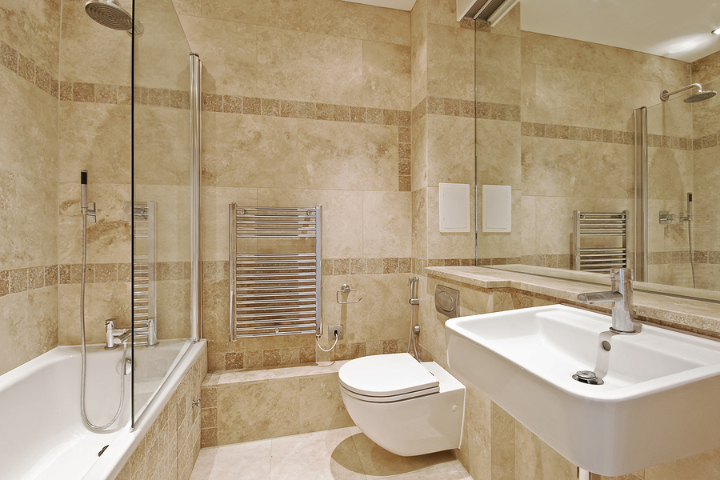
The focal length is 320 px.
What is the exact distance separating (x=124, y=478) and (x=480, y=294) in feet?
4.52

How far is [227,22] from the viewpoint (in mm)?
1877

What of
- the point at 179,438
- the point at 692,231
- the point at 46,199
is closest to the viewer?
the point at 692,231

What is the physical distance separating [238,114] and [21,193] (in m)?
1.07

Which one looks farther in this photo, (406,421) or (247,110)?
(247,110)

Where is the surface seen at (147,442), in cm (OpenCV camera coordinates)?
(-68, 64, 102)

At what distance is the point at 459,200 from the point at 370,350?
3.61ft

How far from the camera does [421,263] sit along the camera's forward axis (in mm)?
1980

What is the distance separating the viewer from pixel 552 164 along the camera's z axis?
145 cm

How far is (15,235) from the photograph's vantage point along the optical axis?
1416mm

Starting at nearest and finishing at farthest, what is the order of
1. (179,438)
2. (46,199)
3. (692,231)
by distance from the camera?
1. (692,231)
2. (179,438)
3. (46,199)

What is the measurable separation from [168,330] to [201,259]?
0.65 m

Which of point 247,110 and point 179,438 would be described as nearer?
point 179,438

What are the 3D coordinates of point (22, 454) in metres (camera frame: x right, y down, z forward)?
(-1.31, 0.83, 1.24)

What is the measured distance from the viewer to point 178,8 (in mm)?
1843

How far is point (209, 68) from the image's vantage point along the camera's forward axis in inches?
73.3

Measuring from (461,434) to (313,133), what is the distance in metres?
1.86

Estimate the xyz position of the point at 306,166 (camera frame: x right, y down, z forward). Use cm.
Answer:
(-33, -46, 198)

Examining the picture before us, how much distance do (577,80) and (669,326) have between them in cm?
98

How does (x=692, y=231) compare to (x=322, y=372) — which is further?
(x=322, y=372)

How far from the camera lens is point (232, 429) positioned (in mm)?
1735

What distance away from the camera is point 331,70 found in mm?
2020

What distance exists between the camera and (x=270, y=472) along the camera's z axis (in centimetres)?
154
